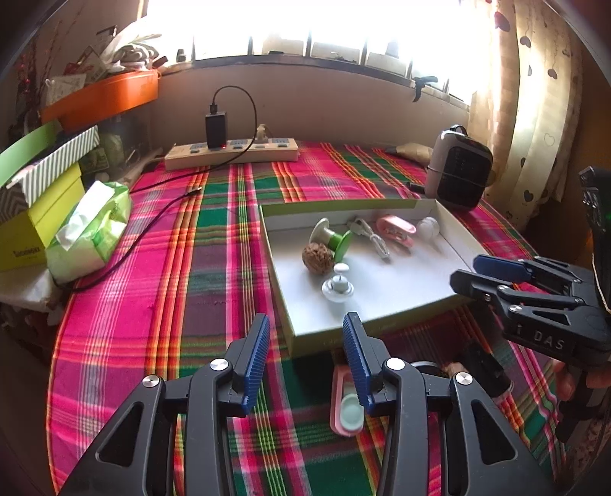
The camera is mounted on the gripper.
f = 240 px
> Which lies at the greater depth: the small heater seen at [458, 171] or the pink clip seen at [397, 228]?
It's the small heater.
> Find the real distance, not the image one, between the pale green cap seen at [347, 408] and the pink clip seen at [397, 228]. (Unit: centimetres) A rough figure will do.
Looks like 20 cm.
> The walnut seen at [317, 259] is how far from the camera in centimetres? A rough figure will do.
About 20 cm.
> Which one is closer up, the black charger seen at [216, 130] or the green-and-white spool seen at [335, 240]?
The green-and-white spool sits closer.
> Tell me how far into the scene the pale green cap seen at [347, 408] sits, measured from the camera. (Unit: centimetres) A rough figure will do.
About 12 cm from the camera.
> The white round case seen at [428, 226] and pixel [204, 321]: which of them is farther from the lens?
It would be the white round case seen at [428, 226].
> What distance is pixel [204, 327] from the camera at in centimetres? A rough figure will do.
Looks like 17 cm.
